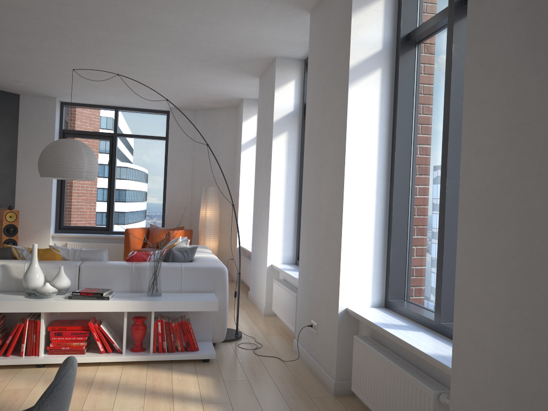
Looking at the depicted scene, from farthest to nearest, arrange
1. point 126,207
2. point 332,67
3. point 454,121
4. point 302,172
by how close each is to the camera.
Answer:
point 126,207 → point 302,172 → point 332,67 → point 454,121

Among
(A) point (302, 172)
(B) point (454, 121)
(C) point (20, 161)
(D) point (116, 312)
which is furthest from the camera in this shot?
(C) point (20, 161)

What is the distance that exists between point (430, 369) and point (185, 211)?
695 centimetres

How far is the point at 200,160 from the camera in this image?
346 inches

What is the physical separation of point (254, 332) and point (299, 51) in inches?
120

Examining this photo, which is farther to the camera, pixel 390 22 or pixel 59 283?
pixel 59 283

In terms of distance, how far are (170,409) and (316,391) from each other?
1.01 m

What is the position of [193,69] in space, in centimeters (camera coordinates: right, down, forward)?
(-105, -177, 619)

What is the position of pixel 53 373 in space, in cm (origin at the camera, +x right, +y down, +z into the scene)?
(-158, 121, 341)

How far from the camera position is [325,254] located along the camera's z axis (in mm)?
3548

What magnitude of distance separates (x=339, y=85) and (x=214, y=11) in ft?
5.19

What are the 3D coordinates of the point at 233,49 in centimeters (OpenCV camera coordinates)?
(-46, -174, 530)

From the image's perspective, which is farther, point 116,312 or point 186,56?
point 186,56

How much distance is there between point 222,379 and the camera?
136 inches

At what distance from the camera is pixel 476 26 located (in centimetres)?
191

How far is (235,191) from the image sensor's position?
8111 mm

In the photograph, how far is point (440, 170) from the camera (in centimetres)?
294

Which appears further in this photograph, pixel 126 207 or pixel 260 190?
pixel 126 207

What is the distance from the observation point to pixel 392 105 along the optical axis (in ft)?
10.9

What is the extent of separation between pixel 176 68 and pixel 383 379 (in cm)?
485

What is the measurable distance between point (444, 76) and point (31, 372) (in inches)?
137

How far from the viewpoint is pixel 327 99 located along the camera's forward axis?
144 inches

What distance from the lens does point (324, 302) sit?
3.54 meters
